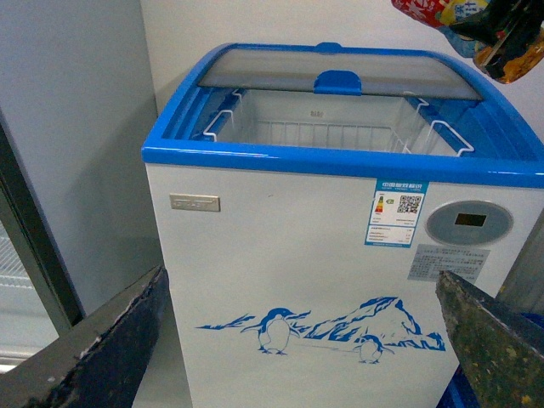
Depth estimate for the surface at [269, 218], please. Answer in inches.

18.3 inches

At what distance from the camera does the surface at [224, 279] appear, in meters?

0.529 meters

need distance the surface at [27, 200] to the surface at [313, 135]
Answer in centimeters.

66.5 centimeters

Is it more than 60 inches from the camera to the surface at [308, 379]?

no

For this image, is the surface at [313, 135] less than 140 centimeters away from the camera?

yes

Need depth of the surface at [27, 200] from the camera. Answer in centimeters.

53.9 centimeters

